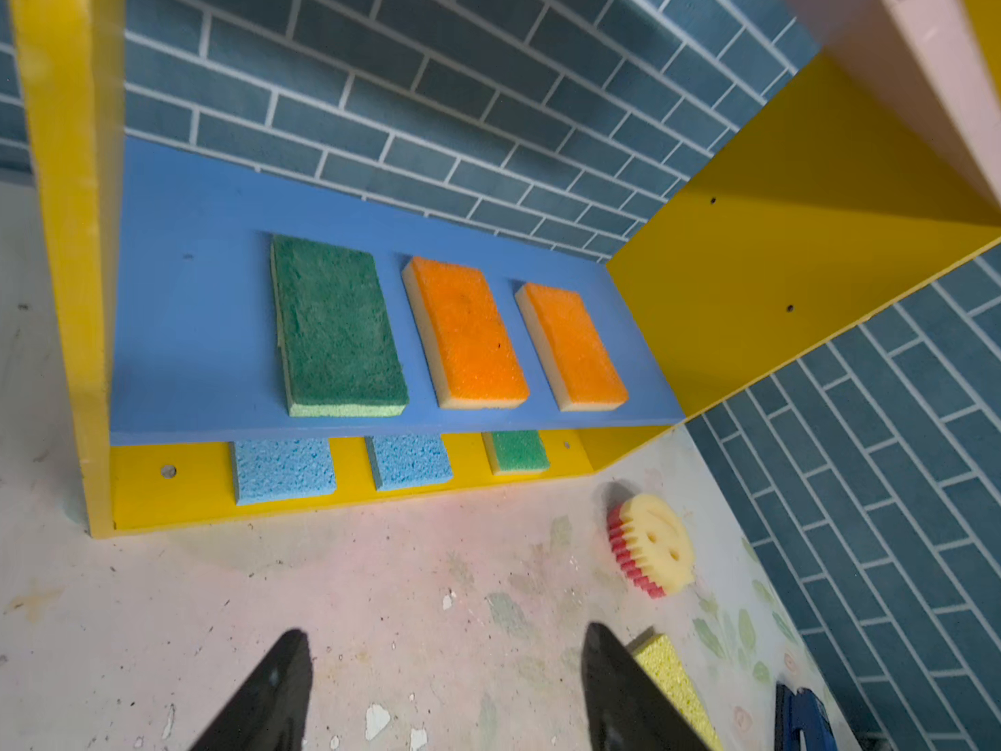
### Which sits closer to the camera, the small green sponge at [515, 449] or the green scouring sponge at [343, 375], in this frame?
green scouring sponge

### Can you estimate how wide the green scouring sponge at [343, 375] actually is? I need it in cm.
7.1

